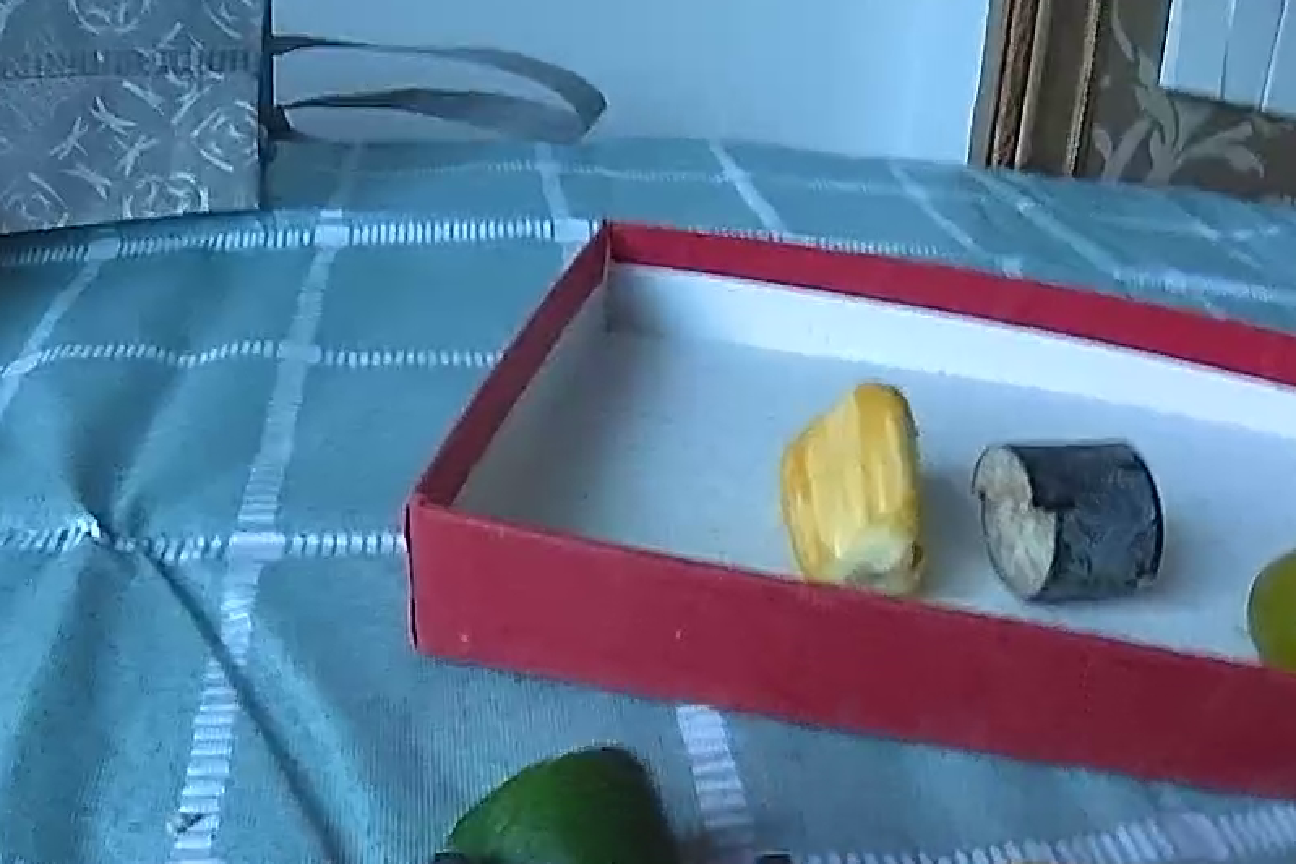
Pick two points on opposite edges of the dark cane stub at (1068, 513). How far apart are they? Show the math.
Actual size: about 3.5 cm
Opposite edges: (1066, 442), (1071, 603)
Size in pixels = sqrt((1071 - 1066)^2 + (603 - 442)^2) = 161 px
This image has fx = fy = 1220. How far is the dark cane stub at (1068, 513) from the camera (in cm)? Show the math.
Distance = focal length * actual size / size in pixels = 1220 * 3.5 / 161 = 26.5 cm
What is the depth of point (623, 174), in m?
0.537
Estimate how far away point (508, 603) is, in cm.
22.3
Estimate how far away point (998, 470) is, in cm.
25.7
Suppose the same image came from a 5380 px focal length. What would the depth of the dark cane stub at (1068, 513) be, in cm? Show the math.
Distance = focal length * actual size / size in pixels = 5380 * 3.5 / 161 = 117.0 cm
